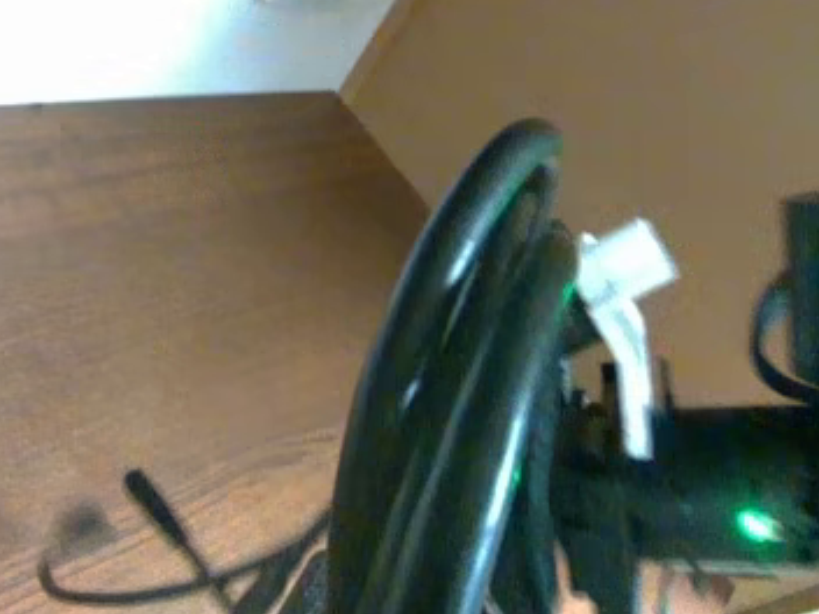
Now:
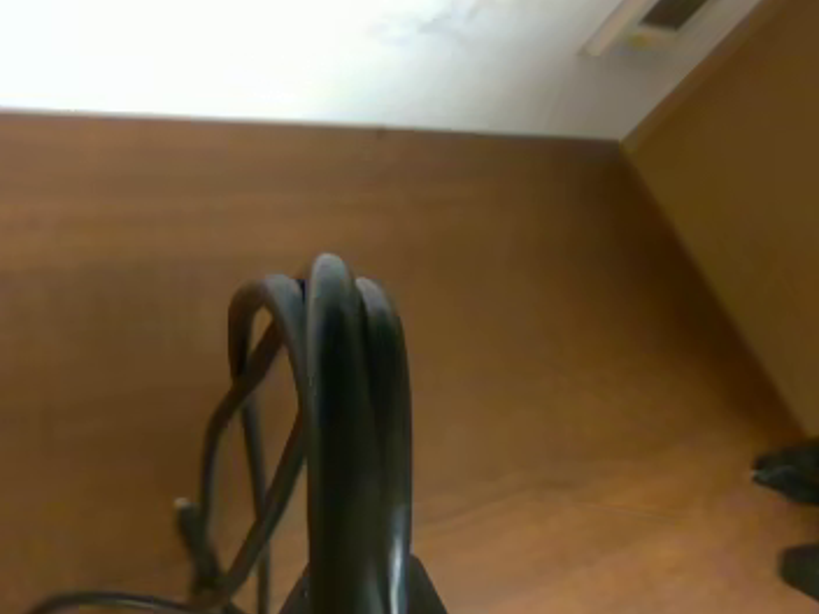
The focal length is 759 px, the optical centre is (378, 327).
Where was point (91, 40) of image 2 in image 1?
out of view
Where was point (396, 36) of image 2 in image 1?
out of view
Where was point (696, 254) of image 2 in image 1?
[425, 196]
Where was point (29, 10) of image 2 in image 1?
out of view
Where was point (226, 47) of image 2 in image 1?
out of view
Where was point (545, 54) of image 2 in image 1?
[210, 2]
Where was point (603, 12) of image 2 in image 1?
out of view
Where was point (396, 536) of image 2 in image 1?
on the gripper
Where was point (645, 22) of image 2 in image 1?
out of view
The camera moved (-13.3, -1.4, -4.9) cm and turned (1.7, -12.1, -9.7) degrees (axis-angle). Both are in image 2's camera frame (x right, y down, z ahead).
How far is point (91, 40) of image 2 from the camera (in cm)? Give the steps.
Same point in image 1: out of view, so can't triangulate
Estimated depth: about 57.2 cm
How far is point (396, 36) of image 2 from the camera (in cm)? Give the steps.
Same point in image 1: out of view, so can't triangulate
Estimated depth: about 70.1 cm
